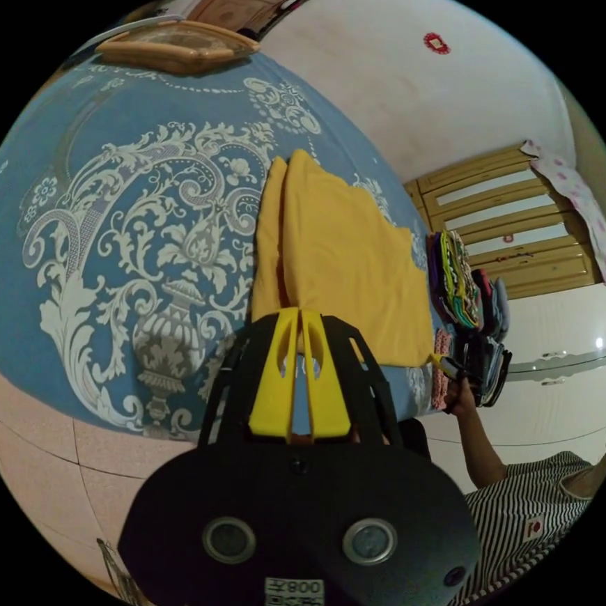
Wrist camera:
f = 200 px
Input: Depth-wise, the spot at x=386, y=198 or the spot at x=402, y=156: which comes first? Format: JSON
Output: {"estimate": "spot at x=386, y=198"}
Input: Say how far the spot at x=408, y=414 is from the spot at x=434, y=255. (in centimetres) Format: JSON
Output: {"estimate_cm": 85.3}
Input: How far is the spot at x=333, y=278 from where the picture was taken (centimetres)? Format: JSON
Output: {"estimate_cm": 36.6}
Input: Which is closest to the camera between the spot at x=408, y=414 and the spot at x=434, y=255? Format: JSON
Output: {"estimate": "spot at x=408, y=414"}
